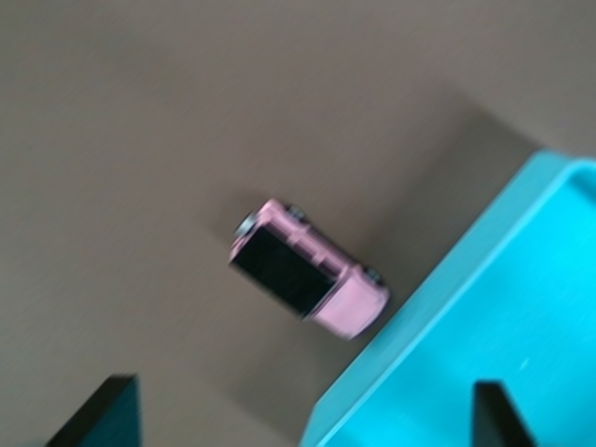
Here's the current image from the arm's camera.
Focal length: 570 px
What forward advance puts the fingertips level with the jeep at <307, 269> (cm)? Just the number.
25.9
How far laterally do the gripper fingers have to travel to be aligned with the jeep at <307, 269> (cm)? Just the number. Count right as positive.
-1.7
